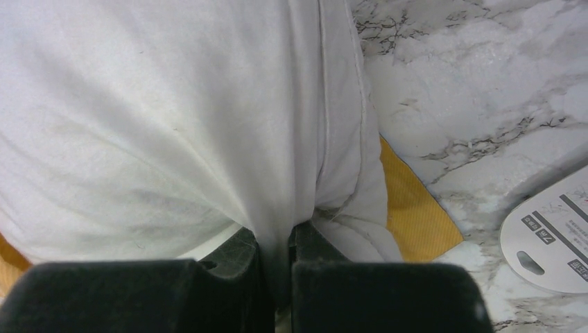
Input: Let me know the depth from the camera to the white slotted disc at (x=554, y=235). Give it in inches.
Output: ~8.5 in
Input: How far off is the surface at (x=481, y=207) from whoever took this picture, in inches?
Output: ~9.8 in
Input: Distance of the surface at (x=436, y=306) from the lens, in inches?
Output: ~1.2 in
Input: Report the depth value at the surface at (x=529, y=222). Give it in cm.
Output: ~22.3 cm
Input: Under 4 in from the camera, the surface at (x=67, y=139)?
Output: No
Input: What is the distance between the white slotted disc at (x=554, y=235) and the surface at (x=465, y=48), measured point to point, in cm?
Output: ~15.5 cm
